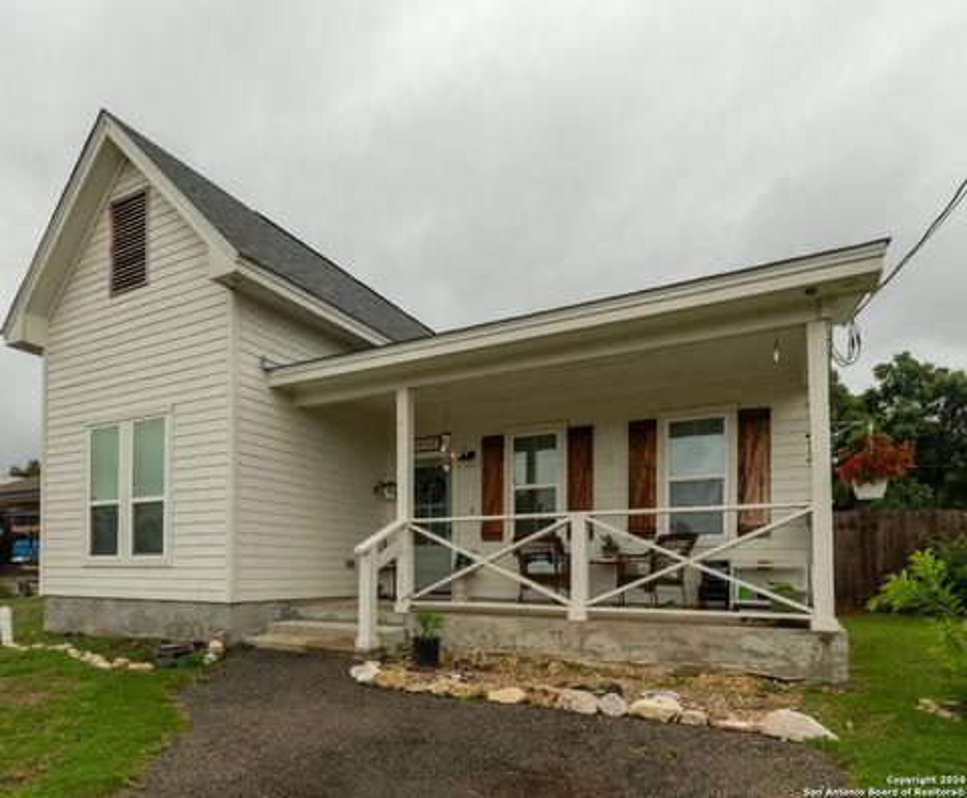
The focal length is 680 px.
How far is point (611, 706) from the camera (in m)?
4.773
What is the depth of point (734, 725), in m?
4.346
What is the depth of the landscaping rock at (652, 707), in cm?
462.9
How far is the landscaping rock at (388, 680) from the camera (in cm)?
575.2
